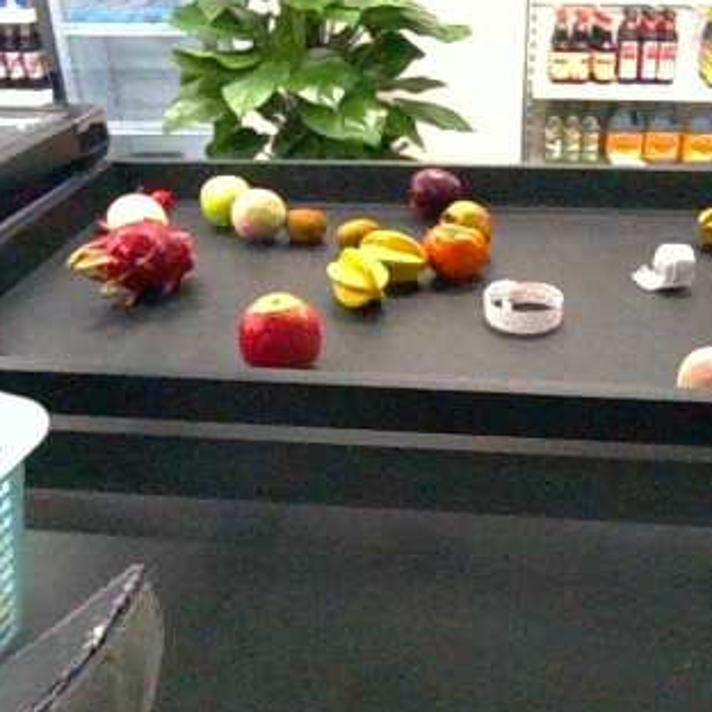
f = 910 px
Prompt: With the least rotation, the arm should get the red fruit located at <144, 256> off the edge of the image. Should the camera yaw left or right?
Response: Right

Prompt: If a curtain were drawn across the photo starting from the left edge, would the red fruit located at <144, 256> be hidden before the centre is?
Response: Yes

